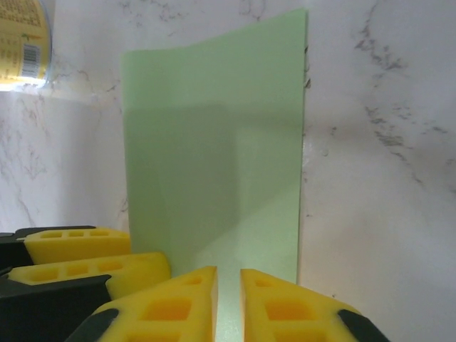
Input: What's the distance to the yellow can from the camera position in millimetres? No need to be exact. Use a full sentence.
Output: The distance between the camera and the yellow can comes out to 214mm.
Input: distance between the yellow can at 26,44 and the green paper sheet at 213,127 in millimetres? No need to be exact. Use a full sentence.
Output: The yellow can at 26,44 and the green paper sheet at 213,127 sit about 197mm from each other.
